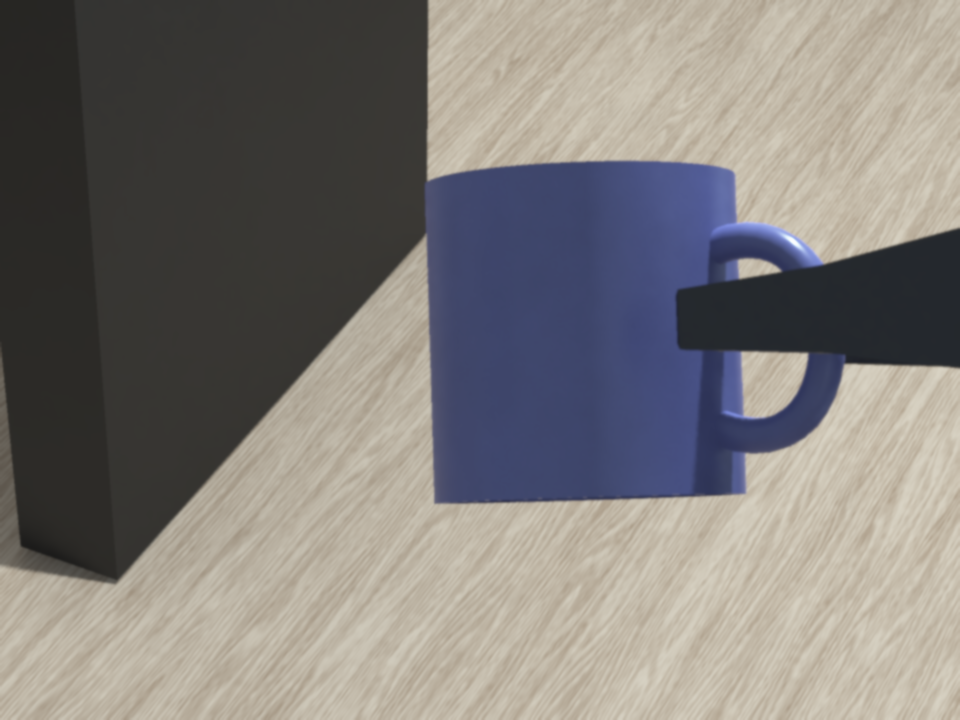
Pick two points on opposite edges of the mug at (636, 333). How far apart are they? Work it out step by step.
Actual span ≈ 9.1 cm
Edge pixels: (631, 161), (641, 498)
Span in pixels = √((641 − 631)² + (498 − 161)²) = 337 px
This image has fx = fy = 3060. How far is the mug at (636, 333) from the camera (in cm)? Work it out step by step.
Distance from the camera = focal length × actual span / span in pixels = 3060 × 9.1 / 337 = 82.6 cm
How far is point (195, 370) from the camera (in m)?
2.09
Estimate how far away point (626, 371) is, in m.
0.82
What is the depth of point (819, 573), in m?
2.10
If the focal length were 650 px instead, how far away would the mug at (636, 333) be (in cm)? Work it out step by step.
Distance from the camera = focal length × actual span / span in pixels = 650 × 9.1 / 337 = 17.6 cm
